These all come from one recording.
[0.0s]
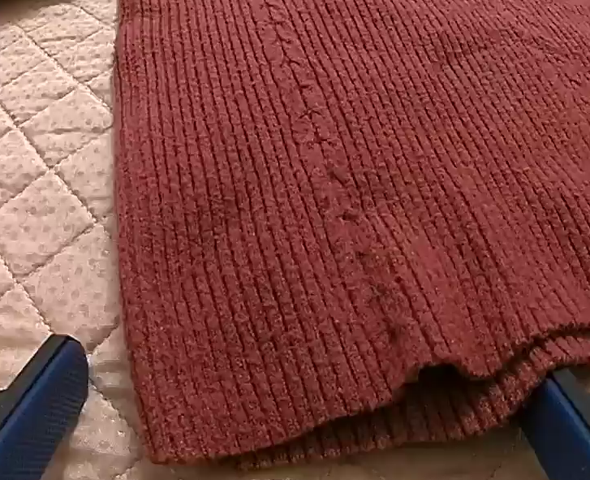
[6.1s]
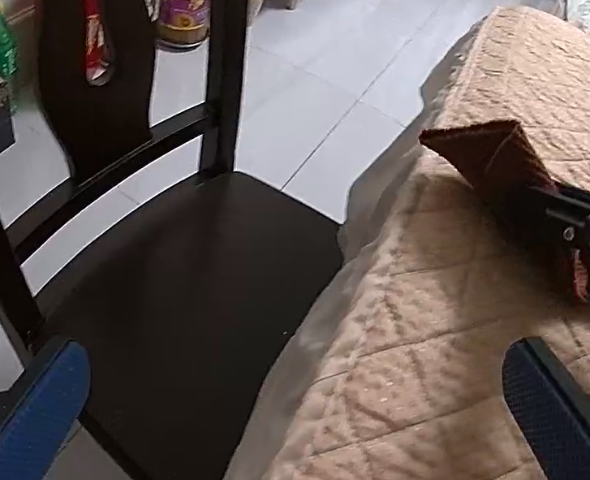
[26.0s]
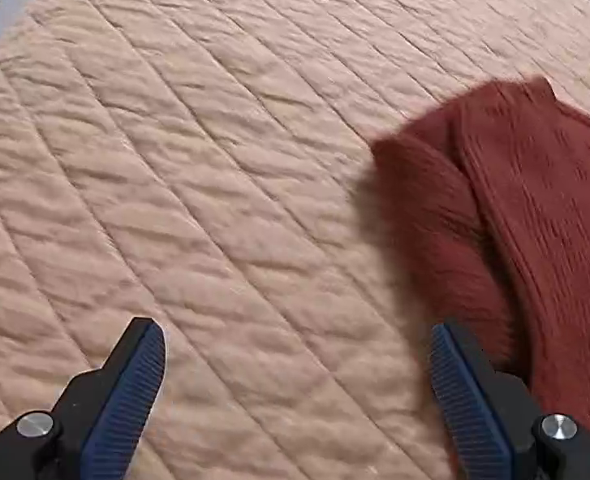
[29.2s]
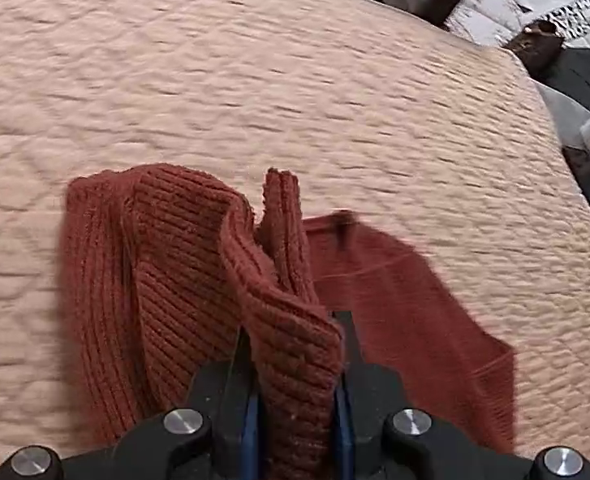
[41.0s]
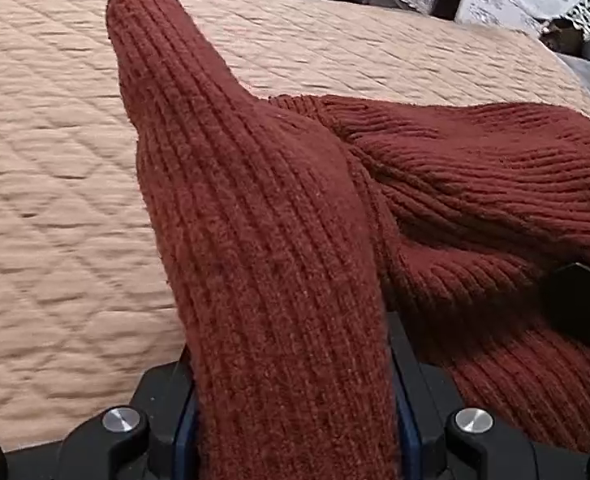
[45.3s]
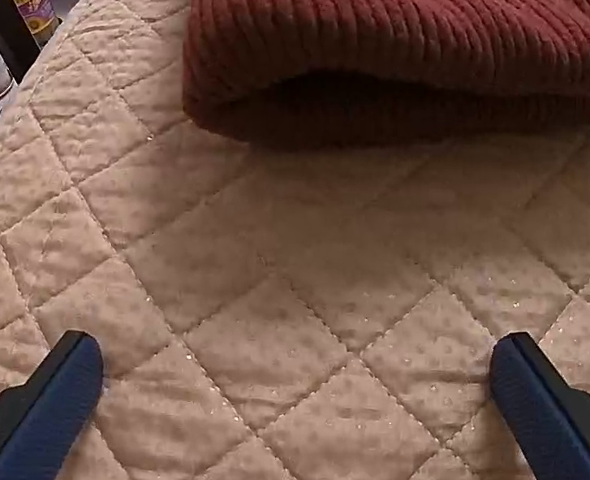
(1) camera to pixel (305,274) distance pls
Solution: ~12.2 cm.
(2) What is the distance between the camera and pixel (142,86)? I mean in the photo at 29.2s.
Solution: ~27.6 cm.
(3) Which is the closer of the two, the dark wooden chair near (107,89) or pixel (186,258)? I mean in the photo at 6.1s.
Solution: The dark wooden chair near (107,89).
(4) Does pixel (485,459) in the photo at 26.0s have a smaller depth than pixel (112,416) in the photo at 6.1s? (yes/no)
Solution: Yes.
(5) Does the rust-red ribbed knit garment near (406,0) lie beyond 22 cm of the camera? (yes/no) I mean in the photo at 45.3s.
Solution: No.
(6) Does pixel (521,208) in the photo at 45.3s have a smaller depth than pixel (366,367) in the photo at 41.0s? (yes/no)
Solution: No.
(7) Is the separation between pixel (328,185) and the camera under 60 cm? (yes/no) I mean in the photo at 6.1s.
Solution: No.
